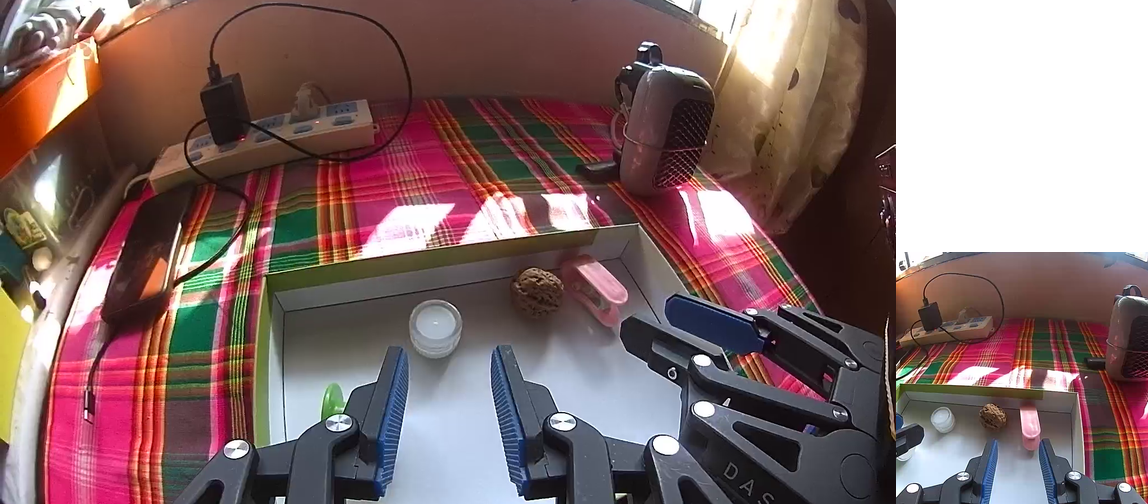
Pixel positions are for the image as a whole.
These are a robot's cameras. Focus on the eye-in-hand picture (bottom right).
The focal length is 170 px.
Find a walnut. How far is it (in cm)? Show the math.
Location: (993, 416)
Edges: (982, 407), (1002, 427)
Span in pixels = √((1002 - 982)² + (427 - 407)²) = 28 px
Real span ≈ 2.9 cm
Distance = focal length · real span / span in pixels = 170 · 2.9 / 28 = 17.6 cm
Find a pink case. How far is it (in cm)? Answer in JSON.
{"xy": [1030, 426], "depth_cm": 16.0}
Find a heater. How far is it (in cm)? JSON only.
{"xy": [1139, 338], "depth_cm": 16.6}
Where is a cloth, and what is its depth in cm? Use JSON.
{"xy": [1142, 423], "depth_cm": 17.7}
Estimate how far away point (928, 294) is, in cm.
38.2
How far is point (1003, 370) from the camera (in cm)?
26.1
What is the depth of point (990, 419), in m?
0.170
